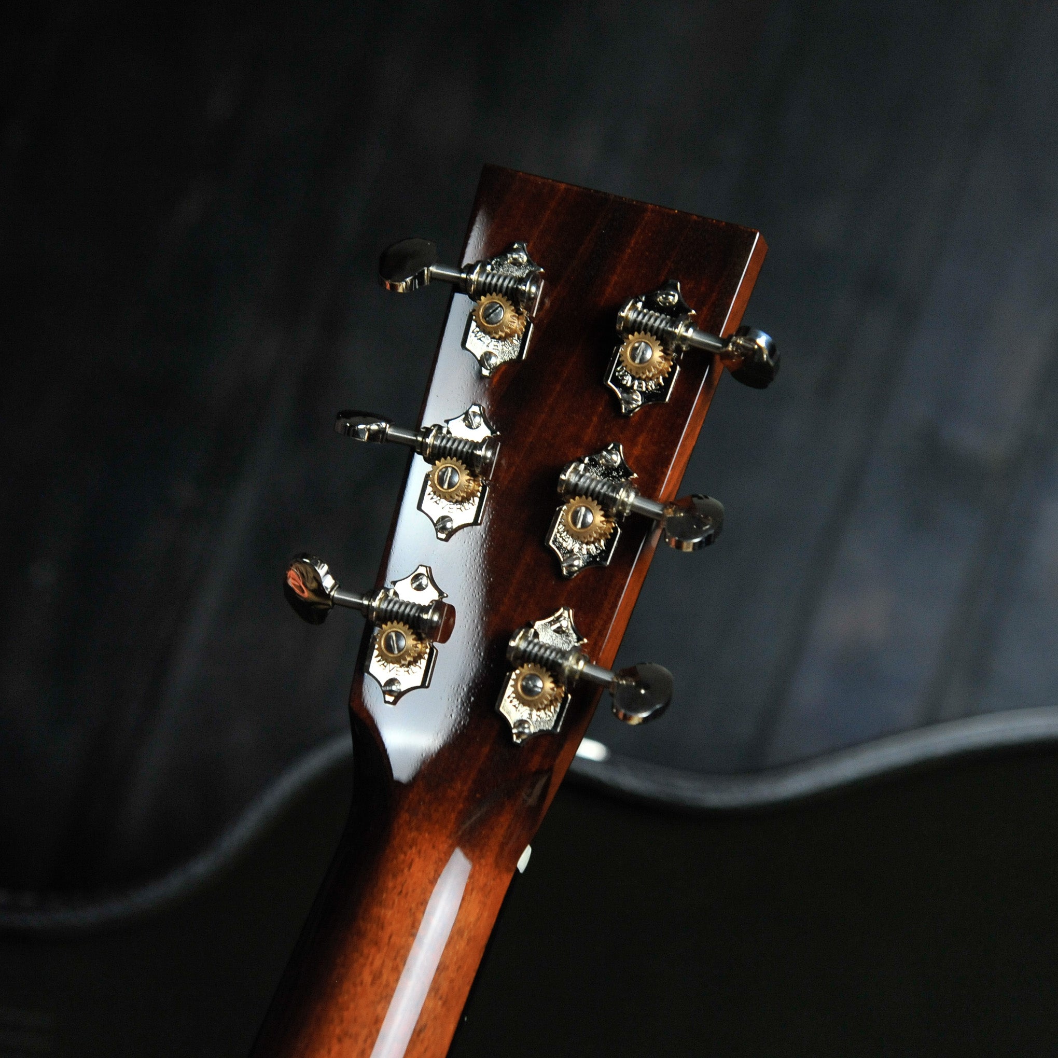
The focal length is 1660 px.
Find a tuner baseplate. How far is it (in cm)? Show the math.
Position in the image: (558, 705)
Opposite edges: (518, 742), (567, 606)
Span in pixels = sqrt((567 - 518)^2 + (742 - 606)^2) = 145 px
True span: about 3.6 cm
Depth = focal length * true span / span in pixels = 1660 * 3.6 / 145 = 41.2 cm
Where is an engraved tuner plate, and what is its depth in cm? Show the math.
Position in the image: (600, 548)
Opposite edges: (568, 575), (617, 443)
Span in pixels = sqrt((617 - 568)^2 + (575 - 443)^2) = 141 px
True span: about 3.5 cm
Depth = focal length * true span / span in pixels = 1660 * 3.5 / 141 = 41.2 cm
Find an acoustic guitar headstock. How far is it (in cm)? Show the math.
Position in the image: (540, 478)
Opposite edges: (439, 785), (629, 203)
Span in pixels = sqrt((629 - 439)^2 + (785 - 203)^2) = 612 px
True span: about 15.6 cm
Depth = focal length * true span / span in pixels = 1660 * 15.6 / 612 = 42.3 cm
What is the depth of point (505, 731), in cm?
41.6
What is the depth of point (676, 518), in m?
0.396
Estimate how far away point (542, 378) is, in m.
0.428
